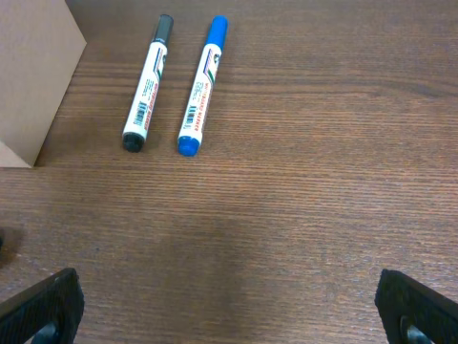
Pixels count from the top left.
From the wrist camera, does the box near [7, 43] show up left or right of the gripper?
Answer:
left
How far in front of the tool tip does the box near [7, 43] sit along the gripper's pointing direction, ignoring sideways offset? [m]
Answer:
0.134 meters
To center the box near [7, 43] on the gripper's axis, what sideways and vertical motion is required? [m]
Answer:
left: 0.141 meters, then up: 0.064 meters
